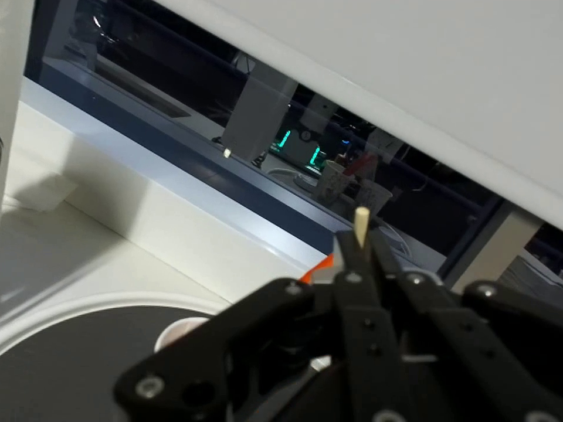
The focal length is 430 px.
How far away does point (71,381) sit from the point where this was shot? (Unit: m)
The camera is 0.369 m from point (71,381).
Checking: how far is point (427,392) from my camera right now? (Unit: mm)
It's roughly 86 mm from the lens.
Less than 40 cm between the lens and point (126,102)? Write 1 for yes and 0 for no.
0
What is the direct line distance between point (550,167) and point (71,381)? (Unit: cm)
~62.4 cm
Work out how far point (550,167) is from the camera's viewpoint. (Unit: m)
Approximately 0.588 m.
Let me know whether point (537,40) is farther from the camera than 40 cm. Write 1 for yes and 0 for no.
1
